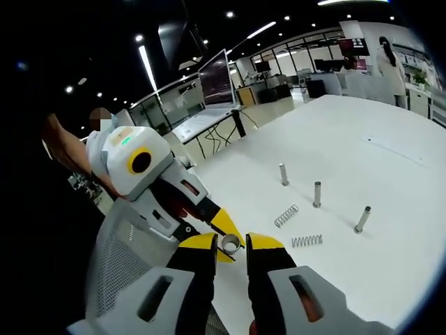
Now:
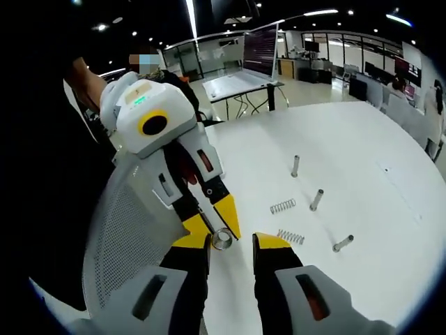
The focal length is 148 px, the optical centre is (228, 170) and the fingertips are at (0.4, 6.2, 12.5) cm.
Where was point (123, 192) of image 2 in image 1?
[116, 244]
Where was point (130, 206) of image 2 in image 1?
[126, 257]
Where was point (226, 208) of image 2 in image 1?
[223, 221]
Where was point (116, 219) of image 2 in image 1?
[113, 272]
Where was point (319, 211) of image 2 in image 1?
[324, 204]
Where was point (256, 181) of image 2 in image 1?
[249, 203]
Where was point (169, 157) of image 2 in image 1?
[157, 194]
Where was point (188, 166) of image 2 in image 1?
[177, 198]
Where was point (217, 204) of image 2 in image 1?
[214, 220]
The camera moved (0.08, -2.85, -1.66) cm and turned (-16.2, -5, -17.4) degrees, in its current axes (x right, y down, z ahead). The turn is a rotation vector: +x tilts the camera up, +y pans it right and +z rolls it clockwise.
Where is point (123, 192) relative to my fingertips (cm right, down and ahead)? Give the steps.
Same point in image 1: (116, 244)
Lens distortion: too large to triangulate
Estimated depth ≈ 23.1 cm
Right of the camera ≈ -20.3 cm
Down from the camera ≈ 4.3 cm
Offset = (right, down, depth) - fingertips = (-20.3, 4.3, 23.1) - (0.4, 6.2, 12.5) = (-20.7, -1.9, 10.6) cm
Between the fingers? no
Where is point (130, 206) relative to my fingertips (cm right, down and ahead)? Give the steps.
Same point in image 1: (126, 257)
Lens distortion: too large to triangulate
Estimated depth ≈ 23.9 cm
Right of the camera ≈ -19.4 cm
Down from the camera ≈ 7.0 cm
Offset = (right, down, depth) - fingertips = (-19.4, 7.0, 23.9) - (0.4, 6.2, 12.5) = (-19.8, 0.8, 11.4) cm
Between the fingers? no
